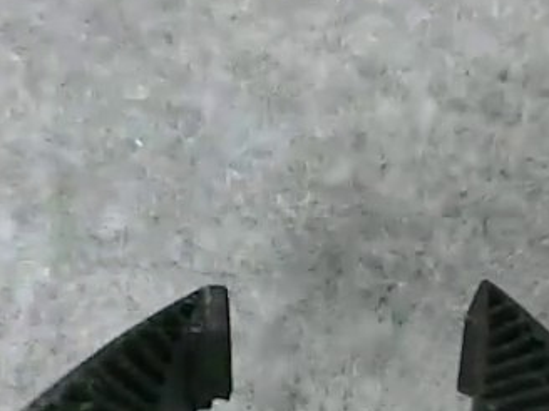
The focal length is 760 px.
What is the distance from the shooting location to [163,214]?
5.76 inches

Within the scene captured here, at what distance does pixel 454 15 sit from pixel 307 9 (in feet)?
0.090

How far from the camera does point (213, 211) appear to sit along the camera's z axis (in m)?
0.146

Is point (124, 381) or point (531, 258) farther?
point (531, 258)

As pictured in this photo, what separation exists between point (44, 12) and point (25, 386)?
73 mm

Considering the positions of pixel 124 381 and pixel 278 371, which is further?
pixel 278 371

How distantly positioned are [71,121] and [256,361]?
0.059 meters

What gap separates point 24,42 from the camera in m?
0.142

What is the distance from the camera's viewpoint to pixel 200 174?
0.145 metres

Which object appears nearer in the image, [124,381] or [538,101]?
[124,381]

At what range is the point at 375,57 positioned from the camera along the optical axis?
14.3 cm

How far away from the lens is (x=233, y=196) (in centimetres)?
14.6

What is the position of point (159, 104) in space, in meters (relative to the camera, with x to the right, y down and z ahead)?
(-0.022, -0.019, 0.144)

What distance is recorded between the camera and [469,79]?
143mm

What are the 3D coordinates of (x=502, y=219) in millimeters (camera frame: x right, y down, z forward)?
(44, 3, 146)

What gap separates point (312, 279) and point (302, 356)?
1.5 centimetres

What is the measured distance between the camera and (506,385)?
0.334 feet

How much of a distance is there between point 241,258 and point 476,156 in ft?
0.160

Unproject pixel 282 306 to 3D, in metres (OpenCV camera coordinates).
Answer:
(0.001, 0.020, 0.148)

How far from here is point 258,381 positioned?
0.150 meters

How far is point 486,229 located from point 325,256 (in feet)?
0.102
